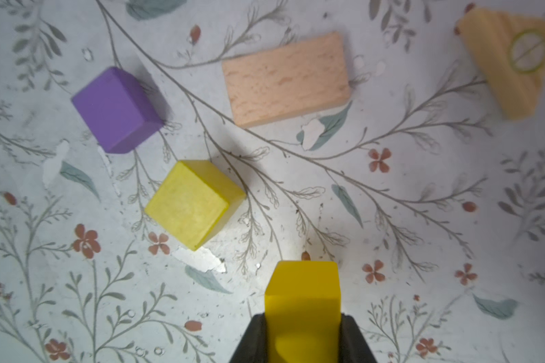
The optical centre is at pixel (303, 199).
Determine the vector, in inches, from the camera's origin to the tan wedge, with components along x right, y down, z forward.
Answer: (3.8, -2.4, 4.2)
